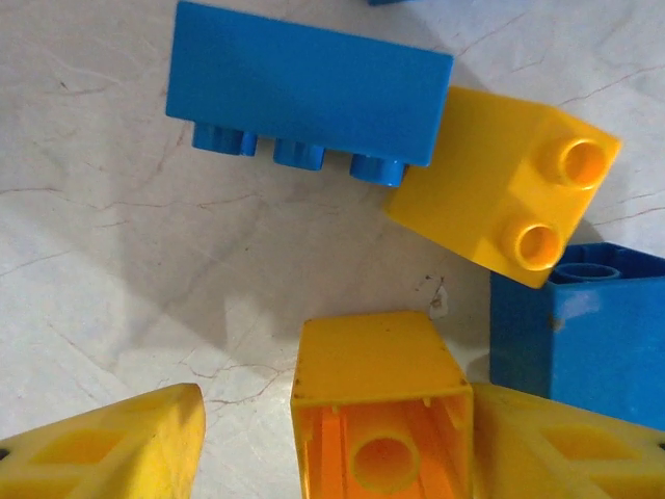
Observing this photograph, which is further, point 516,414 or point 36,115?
point 36,115

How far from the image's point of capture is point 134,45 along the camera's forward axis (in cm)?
9.7

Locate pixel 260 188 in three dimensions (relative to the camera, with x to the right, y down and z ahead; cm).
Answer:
(-1.7, -1.6, 10.5)

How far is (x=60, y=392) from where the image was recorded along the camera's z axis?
11.7cm

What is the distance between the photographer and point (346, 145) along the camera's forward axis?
0.237 ft

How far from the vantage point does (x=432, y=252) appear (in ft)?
0.353

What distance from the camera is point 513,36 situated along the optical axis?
3.80 inches

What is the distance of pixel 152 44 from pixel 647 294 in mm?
120

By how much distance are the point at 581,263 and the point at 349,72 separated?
0.227 ft

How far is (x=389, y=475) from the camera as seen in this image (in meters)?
0.077

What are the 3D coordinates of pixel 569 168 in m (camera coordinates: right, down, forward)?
(0.044, -0.015, 0.073)

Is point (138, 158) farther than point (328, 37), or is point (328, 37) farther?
point (138, 158)

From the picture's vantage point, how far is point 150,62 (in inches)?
3.87

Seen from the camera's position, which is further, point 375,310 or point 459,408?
point 375,310

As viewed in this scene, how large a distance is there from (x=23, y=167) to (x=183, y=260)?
47mm

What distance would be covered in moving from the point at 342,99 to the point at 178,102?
1.13 inches

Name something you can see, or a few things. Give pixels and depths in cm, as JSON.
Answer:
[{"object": "long blue brick", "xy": [313, 87], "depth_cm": 7.0}, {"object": "hollow yellow brick", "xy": [379, 395], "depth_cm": 7.6}, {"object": "two-stud yellow brick", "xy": [499, 182], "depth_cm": 7.7}, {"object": "square blue brick", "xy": [577, 323], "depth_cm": 7.9}]

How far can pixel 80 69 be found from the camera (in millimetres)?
99
